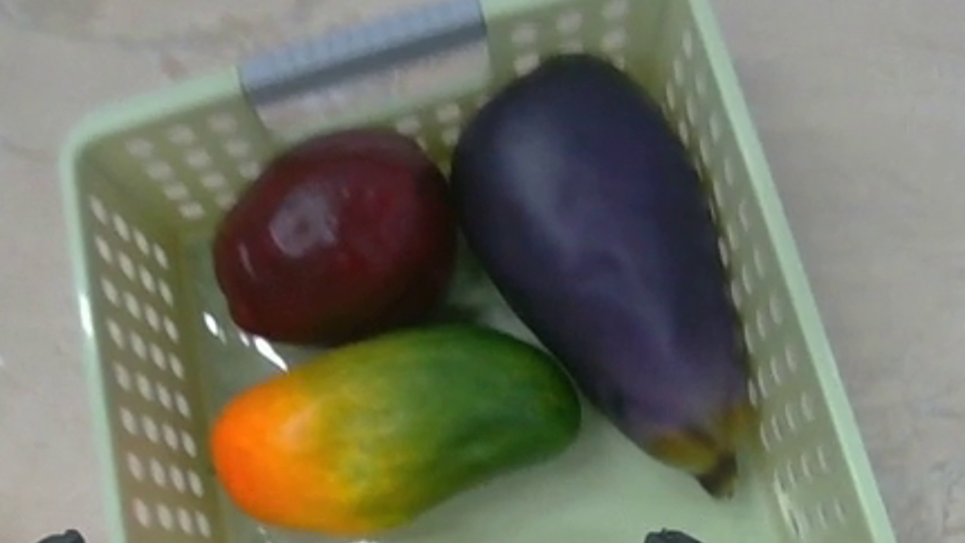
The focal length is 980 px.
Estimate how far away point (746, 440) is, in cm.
33.2
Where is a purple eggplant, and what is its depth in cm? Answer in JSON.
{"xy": [598, 250], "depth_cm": 29.4}
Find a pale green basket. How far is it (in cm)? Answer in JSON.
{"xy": [138, 407], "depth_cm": 31.6}
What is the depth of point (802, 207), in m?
0.35
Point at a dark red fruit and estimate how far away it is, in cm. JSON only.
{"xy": [333, 232], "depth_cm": 31.0}
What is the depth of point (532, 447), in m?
0.31
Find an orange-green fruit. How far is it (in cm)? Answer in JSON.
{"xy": [396, 425], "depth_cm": 30.4}
